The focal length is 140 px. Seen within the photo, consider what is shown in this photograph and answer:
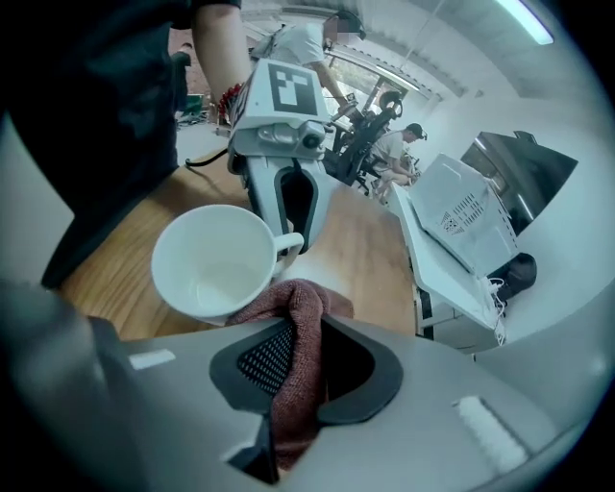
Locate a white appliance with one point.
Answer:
(470, 216)

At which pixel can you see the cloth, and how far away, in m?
(302, 308), 0.100 m

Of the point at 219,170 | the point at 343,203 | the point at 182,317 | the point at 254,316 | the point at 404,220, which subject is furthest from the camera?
the point at 404,220

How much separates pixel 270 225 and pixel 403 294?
30.1cm

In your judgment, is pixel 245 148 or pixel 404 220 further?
pixel 404 220

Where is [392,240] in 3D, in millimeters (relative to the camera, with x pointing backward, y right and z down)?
(-367, 228, -6)

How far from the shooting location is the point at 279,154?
0.14 metres

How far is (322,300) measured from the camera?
0.11 metres

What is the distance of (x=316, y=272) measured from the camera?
229 mm

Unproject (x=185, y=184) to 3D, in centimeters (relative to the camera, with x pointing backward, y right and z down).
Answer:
(-22.0, -24.1, -11.3)

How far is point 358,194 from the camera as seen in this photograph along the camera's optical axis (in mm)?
454

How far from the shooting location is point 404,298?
264 millimetres

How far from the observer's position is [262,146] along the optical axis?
4.88 inches

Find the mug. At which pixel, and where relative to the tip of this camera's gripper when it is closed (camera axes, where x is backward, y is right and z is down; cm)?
(213, 261), offset (-1.3, -8.2, -3.6)

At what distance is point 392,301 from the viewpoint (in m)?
0.25

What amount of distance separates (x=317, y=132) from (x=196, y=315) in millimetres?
182

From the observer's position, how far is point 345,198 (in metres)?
0.40

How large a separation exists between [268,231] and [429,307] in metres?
1.77

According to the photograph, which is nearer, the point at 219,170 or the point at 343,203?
the point at 219,170

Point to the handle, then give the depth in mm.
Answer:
(285,244), 128 mm

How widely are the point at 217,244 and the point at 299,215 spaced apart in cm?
9.5
